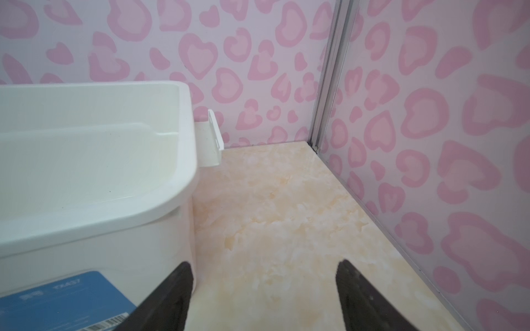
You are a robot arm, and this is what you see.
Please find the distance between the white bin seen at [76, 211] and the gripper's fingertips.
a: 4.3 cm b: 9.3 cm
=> b
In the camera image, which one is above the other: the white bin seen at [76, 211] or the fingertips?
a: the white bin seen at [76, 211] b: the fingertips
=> a
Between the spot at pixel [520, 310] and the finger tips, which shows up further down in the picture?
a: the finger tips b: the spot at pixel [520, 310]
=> b
